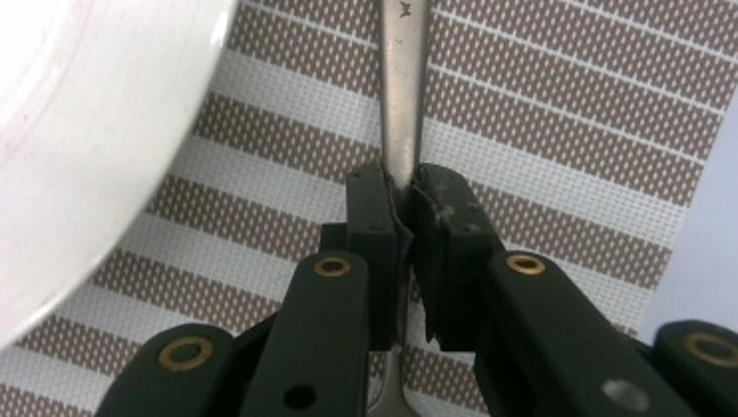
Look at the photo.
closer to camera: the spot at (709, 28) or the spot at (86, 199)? the spot at (86, 199)
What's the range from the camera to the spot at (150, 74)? roughly 7.4 cm
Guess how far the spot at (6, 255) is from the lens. roughly 7.8 cm
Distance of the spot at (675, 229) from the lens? roughly 11.1 cm
